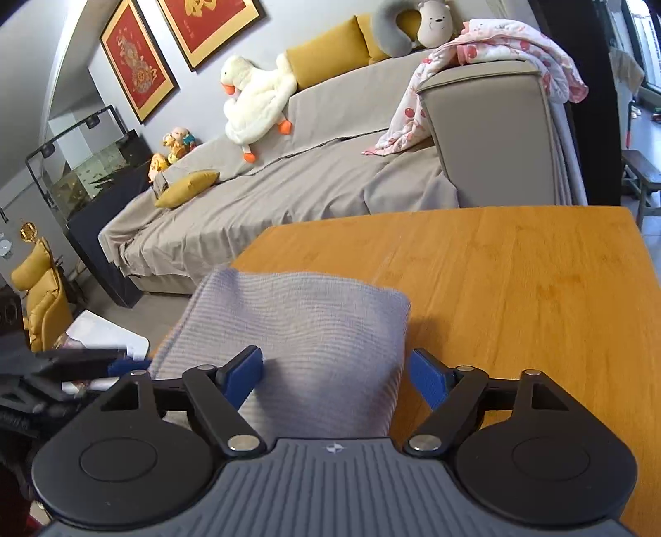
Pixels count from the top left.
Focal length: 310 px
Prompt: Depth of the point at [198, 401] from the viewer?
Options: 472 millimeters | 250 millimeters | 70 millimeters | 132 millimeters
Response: 70 millimeters

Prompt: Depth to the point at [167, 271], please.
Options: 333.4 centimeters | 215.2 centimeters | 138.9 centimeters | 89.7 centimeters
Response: 138.9 centimeters

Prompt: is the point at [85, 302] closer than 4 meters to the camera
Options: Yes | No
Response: Yes

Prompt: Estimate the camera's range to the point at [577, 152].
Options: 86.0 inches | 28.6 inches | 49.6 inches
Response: 28.6 inches

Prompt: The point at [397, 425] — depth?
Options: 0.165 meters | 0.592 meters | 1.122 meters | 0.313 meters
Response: 0.165 meters

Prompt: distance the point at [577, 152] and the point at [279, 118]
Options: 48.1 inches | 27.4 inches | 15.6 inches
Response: 48.1 inches

